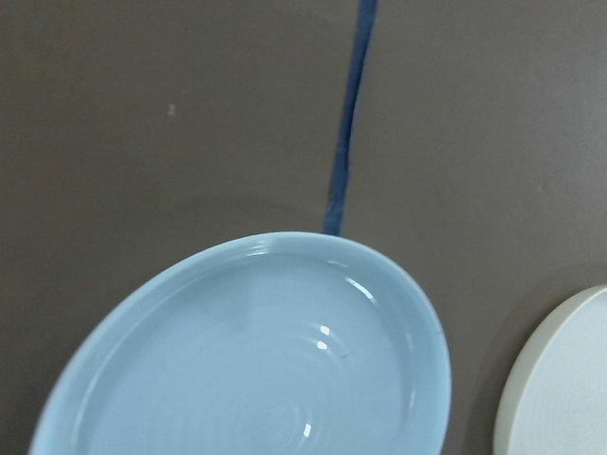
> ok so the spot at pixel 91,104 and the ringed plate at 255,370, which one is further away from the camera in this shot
ringed plate at 255,370
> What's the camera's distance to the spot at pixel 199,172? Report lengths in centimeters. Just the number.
18.5
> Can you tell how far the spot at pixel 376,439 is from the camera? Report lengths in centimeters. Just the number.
22.3
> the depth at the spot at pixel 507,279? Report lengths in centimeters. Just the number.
26.6
